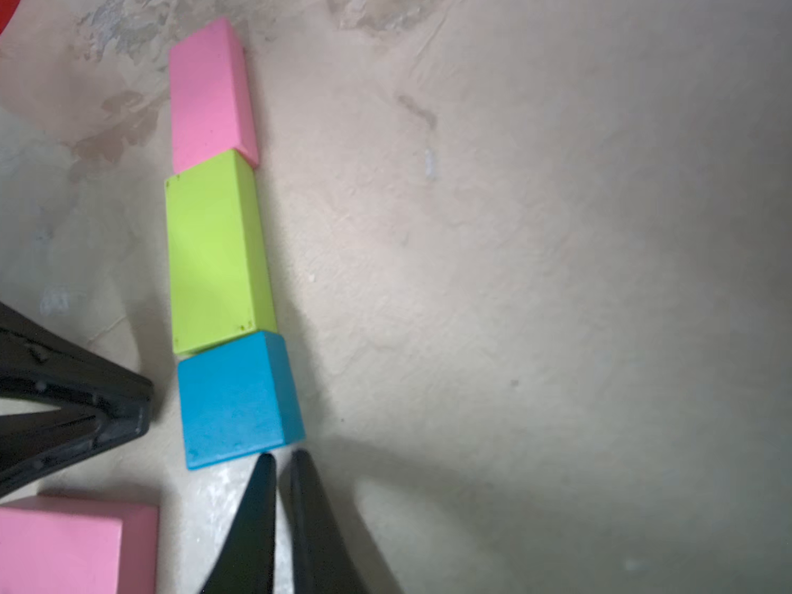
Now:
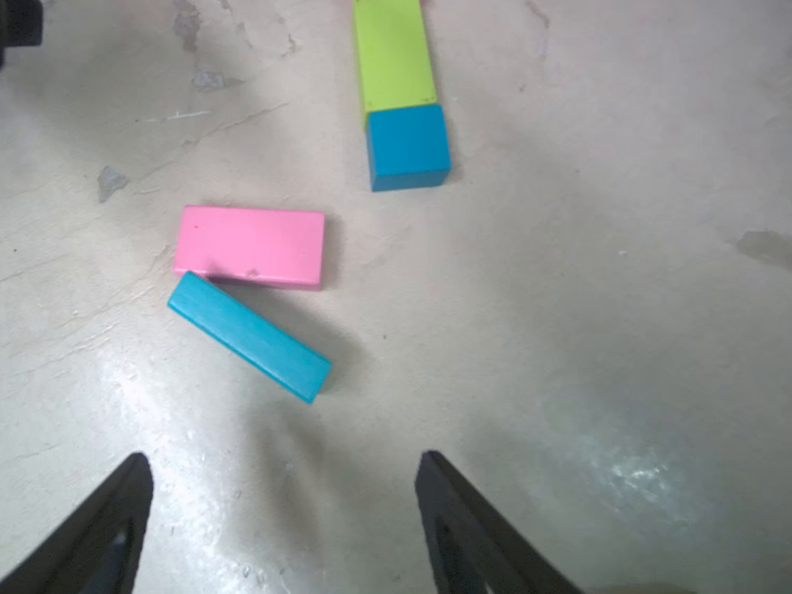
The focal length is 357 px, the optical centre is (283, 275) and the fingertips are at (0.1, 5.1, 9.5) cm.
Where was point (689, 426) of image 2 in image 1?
out of view
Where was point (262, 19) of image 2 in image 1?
[104, 211]
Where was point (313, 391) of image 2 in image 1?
out of view
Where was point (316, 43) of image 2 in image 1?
[153, 229]
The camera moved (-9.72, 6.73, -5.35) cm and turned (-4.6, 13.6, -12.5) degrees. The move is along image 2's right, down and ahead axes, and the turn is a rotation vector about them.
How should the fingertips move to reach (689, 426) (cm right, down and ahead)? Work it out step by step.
Match in image 1: out of view, so can't triangulate
Depth by eye ≈ 12.5 cm
Right of the camera ≈ 14.3 cm
Down from the camera ≈ 5.0 cm
Offset = (right, down, depth) - fingertips = (14.3, 5.0, 12.5) - (0.1, 5.1, 9.5) = (14.2, -0.1, 3.0) cm
Between the fingers? no
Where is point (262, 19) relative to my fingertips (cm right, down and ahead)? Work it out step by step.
Match in image 1: (104, 211)
Lens distortion: small
With the camera's turn undone = (104, 211) rotated by (4.6, -13.6, 12.5) degrees = (2, 112)
Disparity in x = 2 - 262 = -260 px
Pixels from centre = 2 - 283 = -281 px
Depth = (focal length * move right - pixels from centre * move ahead) / disparity = (357 * (-9.72) - (-281) * (-5.35)) / (-260) = (-3470.04 - 1503.35) / (-260) = -4973.39 / (-260) = 19.1 cm
Right of the camera ≈ -1.1 cm
Down from the camera ≈ -12.8 cm
Offset = (right, down, depth) - fingertips = (-1.1, -12.8, 19.1) - (0.1, 5.1, 9.5) = (-1.2, -17.9, 9.6) cm
Between the fingers? no
